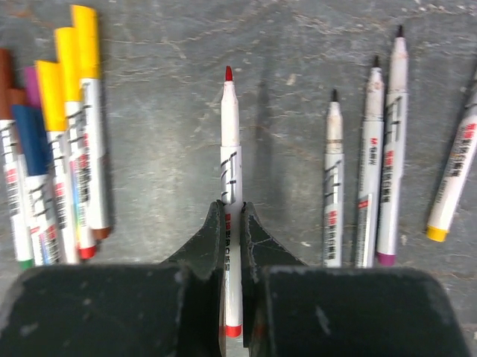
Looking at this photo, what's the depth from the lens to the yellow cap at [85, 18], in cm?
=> 16.4 cm.
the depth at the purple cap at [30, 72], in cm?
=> 17.1 cm.
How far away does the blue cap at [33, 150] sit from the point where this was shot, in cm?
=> 16.9 cm.
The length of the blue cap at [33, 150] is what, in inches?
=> 1.6 in.
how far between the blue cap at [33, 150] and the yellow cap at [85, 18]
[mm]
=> 82 mm.
